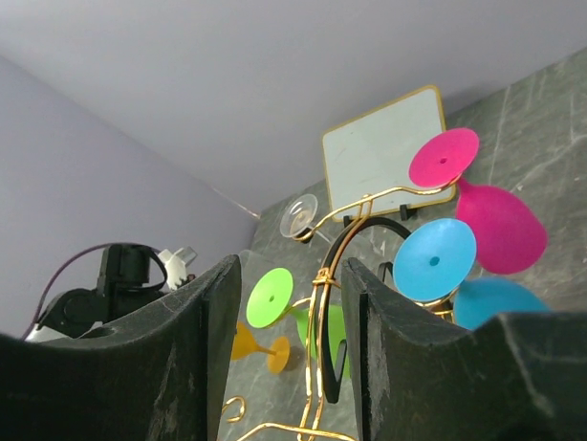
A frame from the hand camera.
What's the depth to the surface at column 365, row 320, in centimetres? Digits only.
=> 10.3
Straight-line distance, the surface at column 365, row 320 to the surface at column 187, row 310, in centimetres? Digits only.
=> 4.7
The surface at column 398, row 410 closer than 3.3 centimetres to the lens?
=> No.
